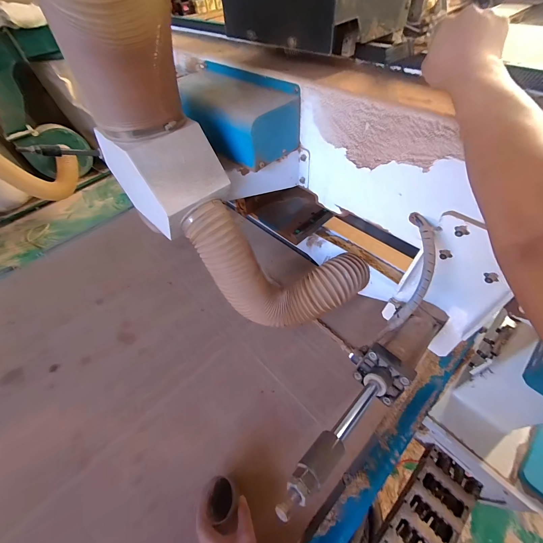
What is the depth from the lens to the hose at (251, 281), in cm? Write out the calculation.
Opposite edges: (183, 221), (360, 292)
True size across the line of sight: about 43.6 cm
Apparent size = sqrt((360 - 183)^2 + (292 - 221)^2) = 191 px
Focal length: about 270 px
Distance from the camera = focal length * true size / apparent size = 270 * 43.6 / 191 = 61.6 cm
